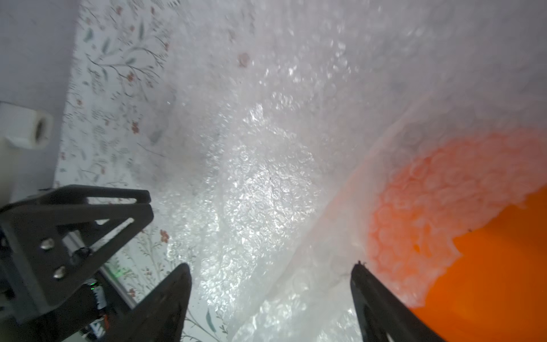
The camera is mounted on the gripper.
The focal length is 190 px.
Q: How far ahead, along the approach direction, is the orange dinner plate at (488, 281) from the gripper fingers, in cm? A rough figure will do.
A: The orange dinner plate at (488, 281) is 3 cm ahead.
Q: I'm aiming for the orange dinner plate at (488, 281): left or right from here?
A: Right!
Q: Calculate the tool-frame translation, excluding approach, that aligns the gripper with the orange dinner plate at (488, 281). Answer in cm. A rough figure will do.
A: The sideways and vertical offset from the gripper's axis to the orange dinner plate at (488, 281) is 16 cm right and 4 cm down.
